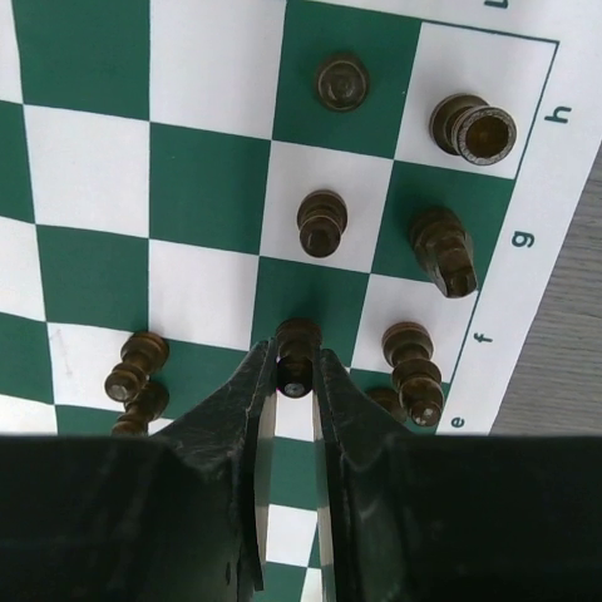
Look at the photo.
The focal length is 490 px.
Input: In the image, is the board at 113,159 down or up with respect to the dark brown pawn at 146,351? Format: JSON
Output: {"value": "up"}
Input: Should the board at 113,159 be slid right or left to be centred horizontally, assuming the camera doesn't move? Format: JSON
Output: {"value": "right"}
